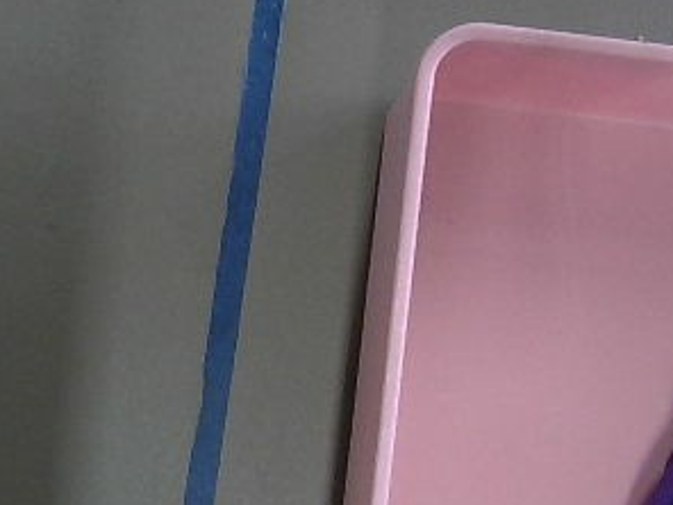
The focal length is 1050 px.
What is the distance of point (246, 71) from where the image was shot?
348 millimetres

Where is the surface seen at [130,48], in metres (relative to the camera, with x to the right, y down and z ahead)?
(-0.069, -0.068, 0.343)

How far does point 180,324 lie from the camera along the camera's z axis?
13.90 inches

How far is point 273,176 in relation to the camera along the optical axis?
1.156 feet

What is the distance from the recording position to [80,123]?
344 millimetres

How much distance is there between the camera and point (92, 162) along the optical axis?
0.34 m

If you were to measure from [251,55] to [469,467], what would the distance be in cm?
15.6

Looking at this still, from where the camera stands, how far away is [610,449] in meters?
0.37

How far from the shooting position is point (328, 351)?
0.36m

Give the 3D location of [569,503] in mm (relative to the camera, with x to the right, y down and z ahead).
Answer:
(77, 83, 370)

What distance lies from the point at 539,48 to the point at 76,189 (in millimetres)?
163

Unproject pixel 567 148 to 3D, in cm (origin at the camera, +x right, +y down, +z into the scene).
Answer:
(7.7, -3.5, 36.0)

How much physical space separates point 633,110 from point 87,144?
7.10 inches

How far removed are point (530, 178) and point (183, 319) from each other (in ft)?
0.41

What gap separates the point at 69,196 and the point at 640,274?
0.634 feet

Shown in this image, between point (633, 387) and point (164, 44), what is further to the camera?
point (633, 387)

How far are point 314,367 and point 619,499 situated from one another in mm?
111

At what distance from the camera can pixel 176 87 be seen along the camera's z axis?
0.35 m

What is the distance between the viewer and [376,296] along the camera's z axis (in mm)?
325
